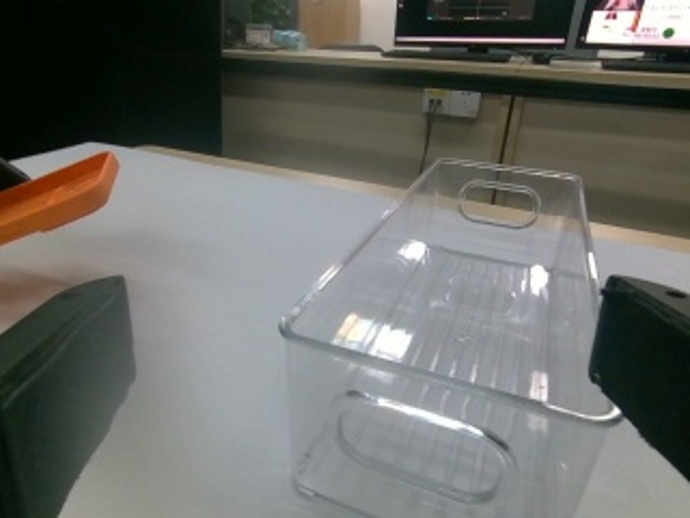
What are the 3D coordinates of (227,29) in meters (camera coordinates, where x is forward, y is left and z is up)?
(2.042, 0.523, 1.019)

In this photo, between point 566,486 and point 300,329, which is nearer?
point 566,486

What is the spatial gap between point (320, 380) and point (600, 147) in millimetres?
1474

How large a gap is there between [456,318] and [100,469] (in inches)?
8.17

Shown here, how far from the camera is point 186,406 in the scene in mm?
216

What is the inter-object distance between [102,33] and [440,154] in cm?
113.7

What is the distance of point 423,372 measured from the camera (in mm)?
134

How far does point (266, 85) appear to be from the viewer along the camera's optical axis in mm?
1684

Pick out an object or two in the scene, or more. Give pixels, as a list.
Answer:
- clear plastic bin (449, 333)

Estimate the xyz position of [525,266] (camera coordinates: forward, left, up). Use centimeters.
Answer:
(35.9, -13.4, -0.6)

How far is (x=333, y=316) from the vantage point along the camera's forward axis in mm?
198

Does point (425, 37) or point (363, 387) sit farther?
point (425, 37)

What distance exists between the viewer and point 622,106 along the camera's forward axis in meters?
1.313

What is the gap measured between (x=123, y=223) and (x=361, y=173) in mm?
1316

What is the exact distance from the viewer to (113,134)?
150.5cm

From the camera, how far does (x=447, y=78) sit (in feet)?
4.683

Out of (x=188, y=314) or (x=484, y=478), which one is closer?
(x=484, y=478)

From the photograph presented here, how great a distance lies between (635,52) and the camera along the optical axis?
1.509m
